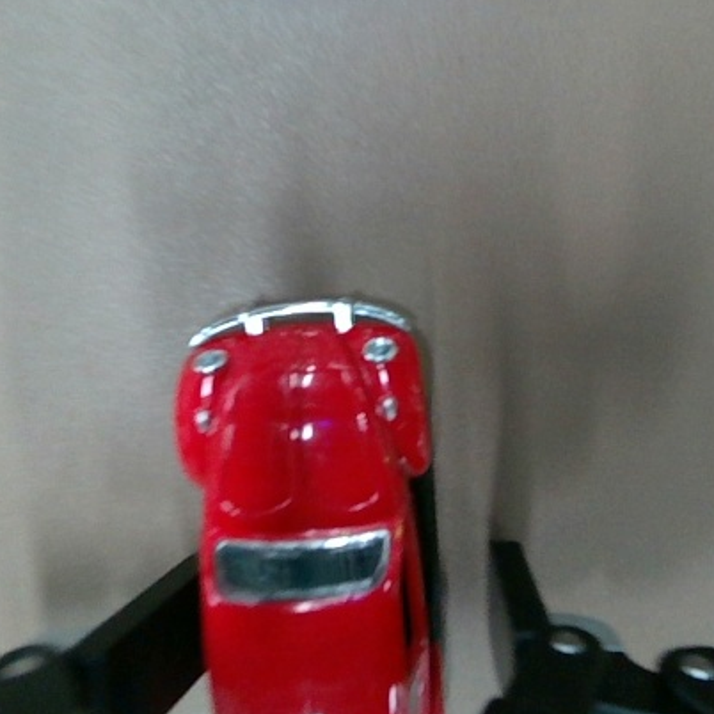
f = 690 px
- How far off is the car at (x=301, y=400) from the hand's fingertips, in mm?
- about 60 millimetres
